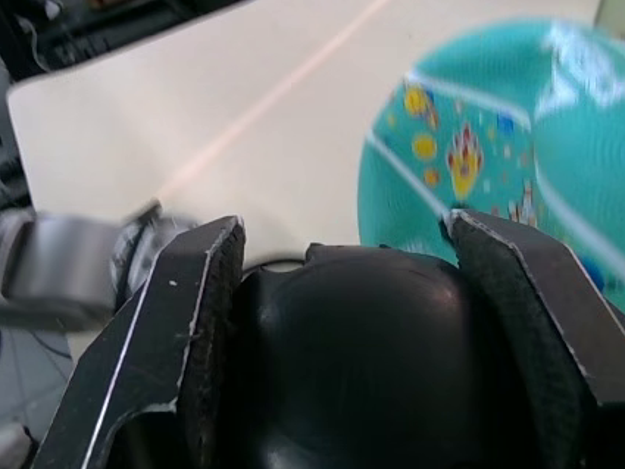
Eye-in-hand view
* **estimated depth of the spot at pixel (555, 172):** 23.2 centimetres
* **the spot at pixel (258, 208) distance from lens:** 44.5 centimetres
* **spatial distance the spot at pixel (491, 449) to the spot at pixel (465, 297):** 2.0 centimetres
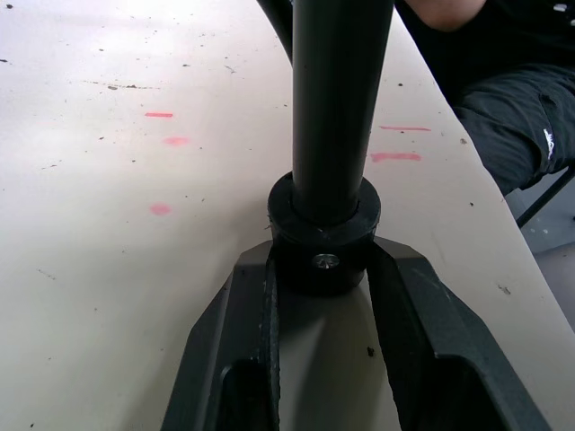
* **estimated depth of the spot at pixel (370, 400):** 8.2 centimetres
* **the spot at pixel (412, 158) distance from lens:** 13.8 centimetres
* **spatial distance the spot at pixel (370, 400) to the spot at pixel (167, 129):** 11.6 centimetres
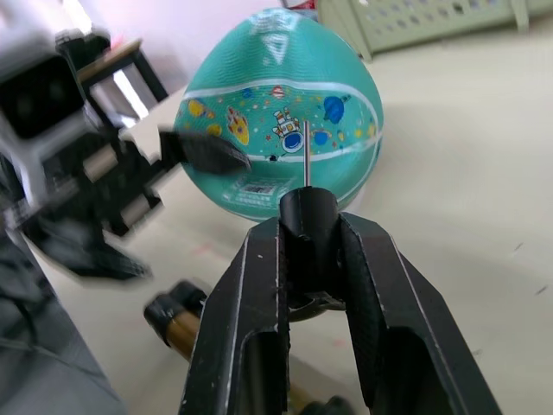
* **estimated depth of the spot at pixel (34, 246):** 18.4 centimetres
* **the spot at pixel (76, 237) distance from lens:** 18.1 centimetres
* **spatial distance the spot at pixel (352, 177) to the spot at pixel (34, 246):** 20.0 centimetres
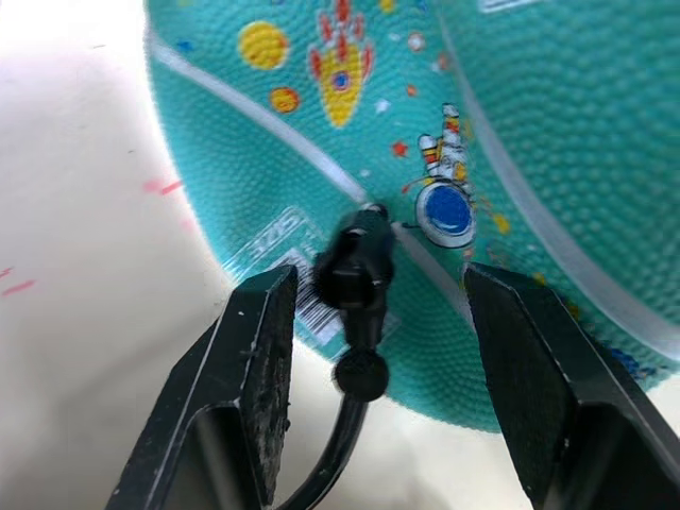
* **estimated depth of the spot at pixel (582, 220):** 7.2 centimetres
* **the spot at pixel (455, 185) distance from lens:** 11.4 centimetres
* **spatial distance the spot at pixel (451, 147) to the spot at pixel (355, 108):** 3.0 centimetres
